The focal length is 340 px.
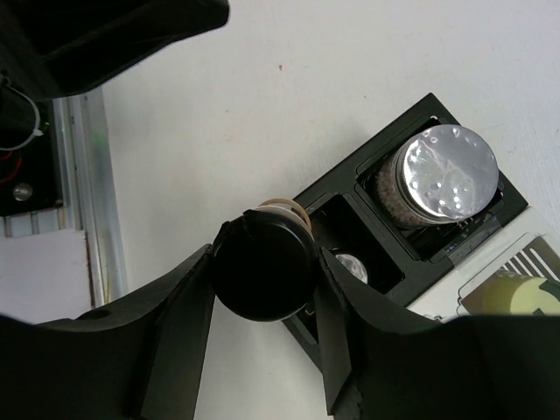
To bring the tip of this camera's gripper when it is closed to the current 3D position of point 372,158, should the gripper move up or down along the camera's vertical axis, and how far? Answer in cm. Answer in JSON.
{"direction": "up", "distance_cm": 5.7}

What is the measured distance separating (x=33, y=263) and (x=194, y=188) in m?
0.191

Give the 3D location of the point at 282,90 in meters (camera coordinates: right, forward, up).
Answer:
(0.002, 0.388, 0.141)

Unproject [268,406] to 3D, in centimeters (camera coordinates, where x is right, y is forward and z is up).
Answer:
(-1.2, 35.0, -19.7)

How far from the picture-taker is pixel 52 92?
0.125 m

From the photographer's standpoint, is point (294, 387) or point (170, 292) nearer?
point (170, 292)

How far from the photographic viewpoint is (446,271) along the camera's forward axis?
0.236m

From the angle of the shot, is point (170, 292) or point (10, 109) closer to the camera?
point (170, 292)

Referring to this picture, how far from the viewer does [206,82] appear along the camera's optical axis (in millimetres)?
390

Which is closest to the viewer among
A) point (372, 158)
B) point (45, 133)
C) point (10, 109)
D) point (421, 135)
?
point (421, 135)

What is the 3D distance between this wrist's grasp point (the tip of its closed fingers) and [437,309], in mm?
148

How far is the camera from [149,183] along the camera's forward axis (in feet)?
1.240

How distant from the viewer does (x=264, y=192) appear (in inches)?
14.74

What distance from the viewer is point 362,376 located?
0.064 metres

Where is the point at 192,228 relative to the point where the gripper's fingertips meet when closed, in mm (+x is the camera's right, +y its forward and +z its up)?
(-88, 222, 2)

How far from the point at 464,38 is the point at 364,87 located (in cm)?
13.1

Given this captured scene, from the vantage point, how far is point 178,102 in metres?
0.388

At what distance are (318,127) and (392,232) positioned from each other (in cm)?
18.4

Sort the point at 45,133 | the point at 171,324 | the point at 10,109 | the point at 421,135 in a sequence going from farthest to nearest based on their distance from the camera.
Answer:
the point at 45,133
the point at 10,109
the point at 421,135
the point at 171,324

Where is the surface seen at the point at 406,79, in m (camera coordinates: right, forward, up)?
(0.143, 0.387, 0.155)

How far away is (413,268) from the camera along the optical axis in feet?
0.773

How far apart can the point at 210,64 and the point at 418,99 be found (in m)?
0.240

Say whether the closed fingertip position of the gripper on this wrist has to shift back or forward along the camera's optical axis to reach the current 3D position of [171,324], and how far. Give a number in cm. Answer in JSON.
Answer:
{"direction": "back", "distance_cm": 6.4}

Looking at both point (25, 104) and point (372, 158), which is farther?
point (25, 104)

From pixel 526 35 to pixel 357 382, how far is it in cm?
48.3

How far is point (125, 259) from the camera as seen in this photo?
1.212 ft

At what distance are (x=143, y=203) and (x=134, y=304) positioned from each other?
316 millimetres
